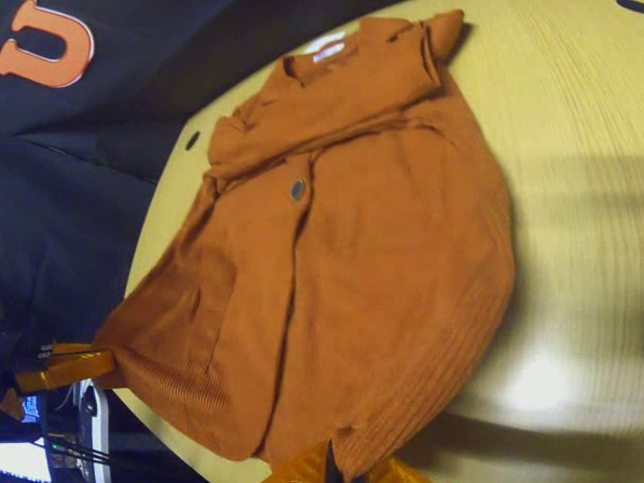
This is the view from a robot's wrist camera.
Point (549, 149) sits 19.1 centimetres from the camera.
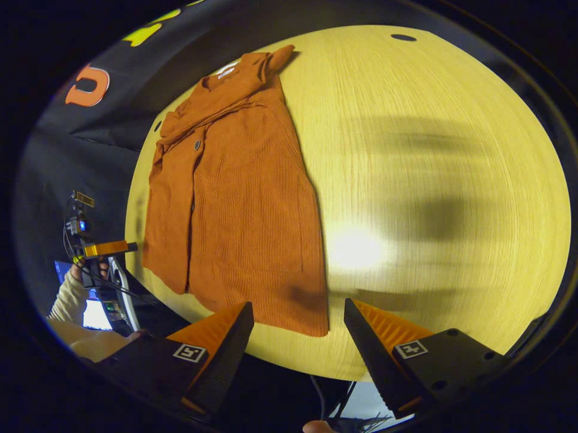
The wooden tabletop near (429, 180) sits 13.3 centimetres from the camera.
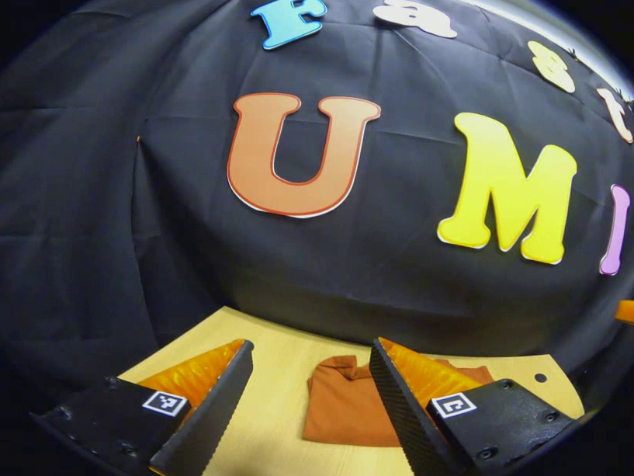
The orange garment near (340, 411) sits 31.7 centimetres from the camera.
